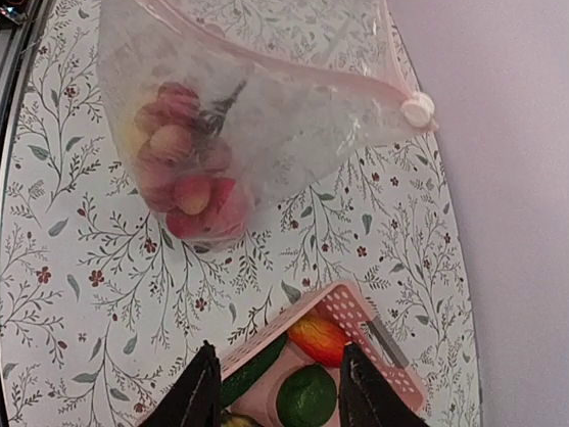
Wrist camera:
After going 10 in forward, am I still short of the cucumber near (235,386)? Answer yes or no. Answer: No.
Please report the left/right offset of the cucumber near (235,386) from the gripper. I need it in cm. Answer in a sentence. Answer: The arm's lateral step to align the jaws with the cucumber near (235,386) is 4 cm to the left.
